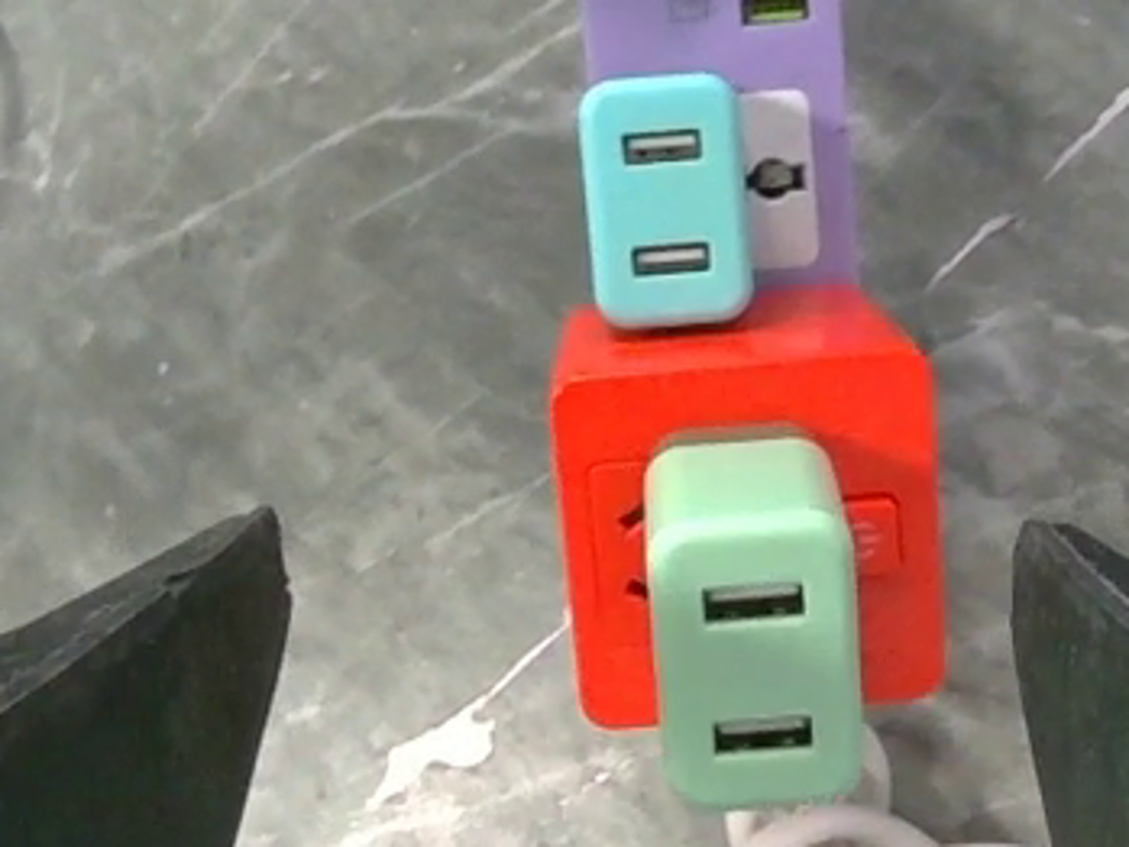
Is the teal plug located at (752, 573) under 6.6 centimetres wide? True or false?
true
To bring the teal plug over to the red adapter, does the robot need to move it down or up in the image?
up
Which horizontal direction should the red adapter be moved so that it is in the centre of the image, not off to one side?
left
